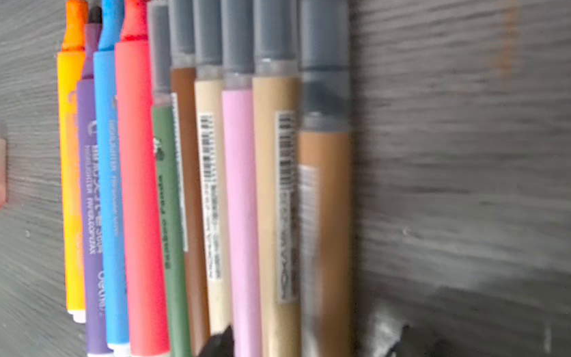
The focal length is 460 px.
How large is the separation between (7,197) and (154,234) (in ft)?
0.597

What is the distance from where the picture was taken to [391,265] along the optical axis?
103 millimetres

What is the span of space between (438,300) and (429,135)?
0.031 m

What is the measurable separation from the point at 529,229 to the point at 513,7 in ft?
0.121

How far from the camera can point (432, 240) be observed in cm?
9.5

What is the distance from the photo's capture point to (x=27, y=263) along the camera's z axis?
10.74 inches

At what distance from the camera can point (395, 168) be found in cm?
9.8

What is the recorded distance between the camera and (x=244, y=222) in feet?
0.396

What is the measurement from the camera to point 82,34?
0.177 m

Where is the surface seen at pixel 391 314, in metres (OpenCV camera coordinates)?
(0.023, 0.027, 0.105)

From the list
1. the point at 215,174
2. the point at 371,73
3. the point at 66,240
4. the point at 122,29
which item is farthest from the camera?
the point at 66,240

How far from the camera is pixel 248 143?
11.6 cm

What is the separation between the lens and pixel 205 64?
124mm

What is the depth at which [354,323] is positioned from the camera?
0.371 ft

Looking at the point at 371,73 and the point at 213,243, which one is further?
the point at 213,243

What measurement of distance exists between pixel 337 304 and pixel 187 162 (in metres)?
0.056

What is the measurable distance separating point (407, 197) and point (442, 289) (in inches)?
0.71

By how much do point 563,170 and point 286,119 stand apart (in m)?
0.058

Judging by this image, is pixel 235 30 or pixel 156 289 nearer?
pixel 235 30

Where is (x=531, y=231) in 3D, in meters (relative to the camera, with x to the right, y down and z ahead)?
(0.043, 0.008, 0.080)

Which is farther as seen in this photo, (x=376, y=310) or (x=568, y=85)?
(x=376, y=310)

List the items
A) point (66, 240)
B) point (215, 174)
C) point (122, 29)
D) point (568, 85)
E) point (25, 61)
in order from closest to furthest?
point (568, 85) → point (215, 174) → point (122, 29) → point (66, 240) → point (25, 61)

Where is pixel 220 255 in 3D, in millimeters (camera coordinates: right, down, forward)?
(-17, 18, 129)
